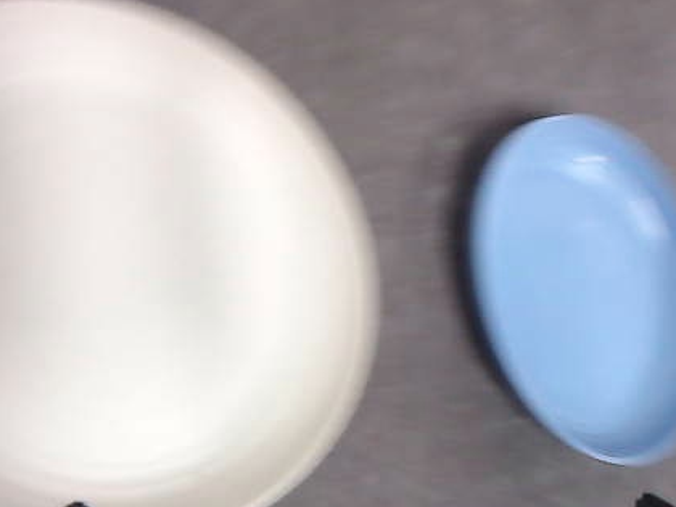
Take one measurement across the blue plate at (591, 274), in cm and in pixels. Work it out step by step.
Physical span ≈ 20.1 cm
Edge pixels: (542, 119), (646, 462)
Span in the image = √((646 − 542)² + (462 − 119)²) = 358 px
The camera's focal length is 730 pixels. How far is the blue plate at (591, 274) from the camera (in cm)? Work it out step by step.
Depth = focal length × physical span ÷ span in the image = 730 × 20.1 ÷ 358 = 41.0 cm
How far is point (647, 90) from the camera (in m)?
0.526
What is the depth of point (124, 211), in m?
0.294
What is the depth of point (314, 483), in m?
0.323
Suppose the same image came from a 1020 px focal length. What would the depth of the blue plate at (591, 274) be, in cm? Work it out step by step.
Depth = focal length × physical span ÷ span in the image = 1020 × 20.1 ÷ 358 = 57.3 cm
